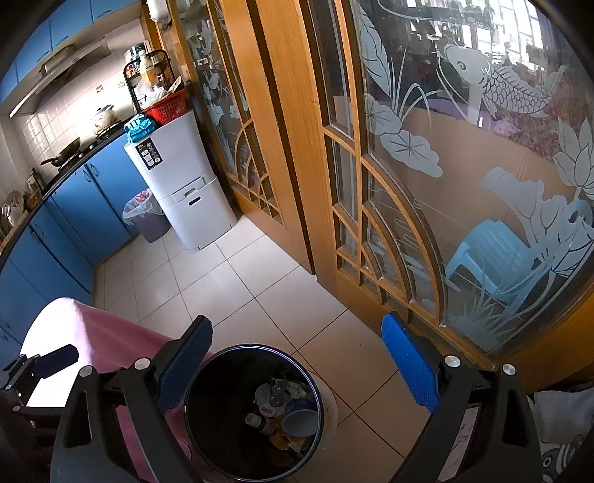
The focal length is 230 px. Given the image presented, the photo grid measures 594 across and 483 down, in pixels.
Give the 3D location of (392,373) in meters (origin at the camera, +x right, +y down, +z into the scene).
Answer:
(0.309, 0.393, 0.612)

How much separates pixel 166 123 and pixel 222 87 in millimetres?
312

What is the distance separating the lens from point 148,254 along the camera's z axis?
4.143 feet

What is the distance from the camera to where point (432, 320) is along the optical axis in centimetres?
42.8

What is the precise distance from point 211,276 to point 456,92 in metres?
1.100

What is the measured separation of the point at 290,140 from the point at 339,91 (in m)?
0.195

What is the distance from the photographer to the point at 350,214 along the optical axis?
1.651ft

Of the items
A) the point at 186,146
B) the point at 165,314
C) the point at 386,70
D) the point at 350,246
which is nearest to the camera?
the point at 386,70

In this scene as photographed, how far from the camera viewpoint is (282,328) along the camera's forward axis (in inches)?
31.57

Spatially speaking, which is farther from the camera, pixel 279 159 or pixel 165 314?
pixel 165 314

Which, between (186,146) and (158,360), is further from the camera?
(186,146)

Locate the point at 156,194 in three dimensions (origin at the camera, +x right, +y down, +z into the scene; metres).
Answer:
(-0.671, -0.274, 0.906)

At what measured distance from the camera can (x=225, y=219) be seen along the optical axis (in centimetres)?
120.1

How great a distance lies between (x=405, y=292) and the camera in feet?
1.514

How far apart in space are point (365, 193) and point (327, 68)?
244mm

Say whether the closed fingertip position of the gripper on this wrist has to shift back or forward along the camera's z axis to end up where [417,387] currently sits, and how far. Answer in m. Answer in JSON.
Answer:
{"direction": "back", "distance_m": 0.062}

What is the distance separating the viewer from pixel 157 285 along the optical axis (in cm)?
107.1

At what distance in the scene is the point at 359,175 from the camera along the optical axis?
379 mm

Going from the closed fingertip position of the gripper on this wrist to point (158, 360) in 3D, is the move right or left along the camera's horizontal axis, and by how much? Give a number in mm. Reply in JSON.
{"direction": "left", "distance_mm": 54}

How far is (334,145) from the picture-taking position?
398 millimetres

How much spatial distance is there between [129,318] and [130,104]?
5.520 feet

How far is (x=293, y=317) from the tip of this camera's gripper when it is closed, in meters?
0.728

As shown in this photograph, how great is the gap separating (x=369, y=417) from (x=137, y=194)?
5.870 ft

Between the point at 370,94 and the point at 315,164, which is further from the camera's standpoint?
the point at 315,164

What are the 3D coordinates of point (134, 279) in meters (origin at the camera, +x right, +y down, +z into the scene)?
(-1.004, 0.167, 1.140)

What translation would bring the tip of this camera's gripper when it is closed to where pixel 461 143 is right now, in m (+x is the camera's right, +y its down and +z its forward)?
(0.203, -0.171, 0.075)

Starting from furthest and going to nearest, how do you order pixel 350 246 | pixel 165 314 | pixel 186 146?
pixel 165 314 > pixel 186 146 > pixel 350 246
